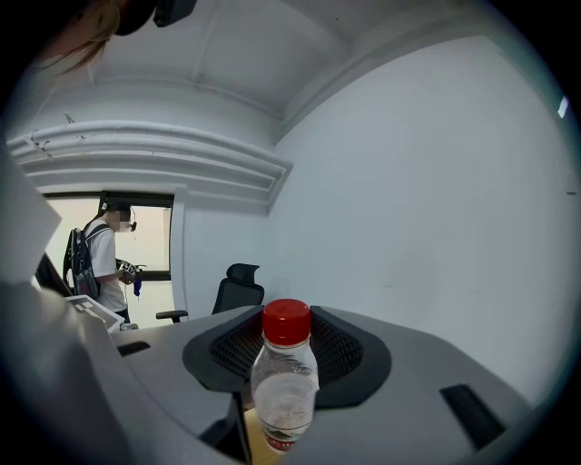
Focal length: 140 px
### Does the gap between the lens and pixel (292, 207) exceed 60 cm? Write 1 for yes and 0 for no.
1

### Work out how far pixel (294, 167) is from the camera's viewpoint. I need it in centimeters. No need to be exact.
122 cm

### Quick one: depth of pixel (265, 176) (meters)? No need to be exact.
1.47 m

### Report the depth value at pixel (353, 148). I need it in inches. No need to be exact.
29 in

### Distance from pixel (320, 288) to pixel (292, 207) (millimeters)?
726 mm

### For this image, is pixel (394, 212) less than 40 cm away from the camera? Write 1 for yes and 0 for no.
0

